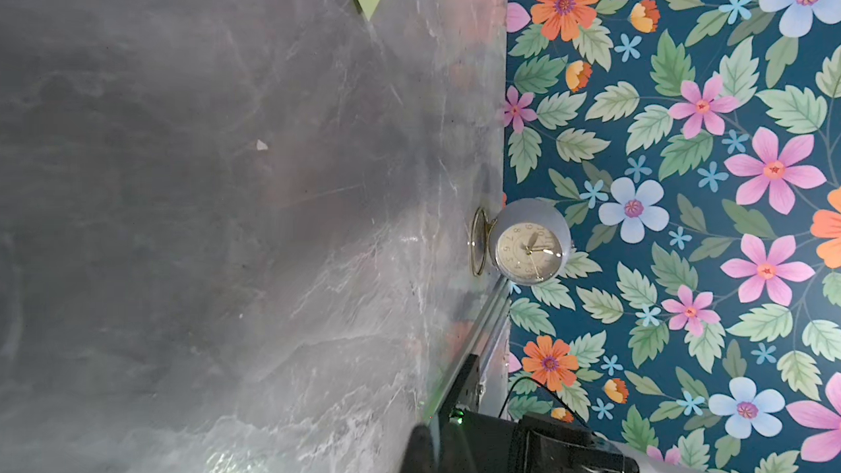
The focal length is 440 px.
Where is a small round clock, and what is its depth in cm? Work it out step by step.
Position in the image: (525, 240)
Endpoints: (515, 201), (527, 285)
Apparent size = sqrt((527 - 515)^2 + (285 - 201)^2) = 85 px
True size: about 8.8 cm
Distance from the camera = focal length * true size / apparent size = 440 * 8.8 / 85 = 45.6 cm
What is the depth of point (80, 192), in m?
0.111
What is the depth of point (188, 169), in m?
0.139
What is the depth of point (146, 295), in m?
0.129
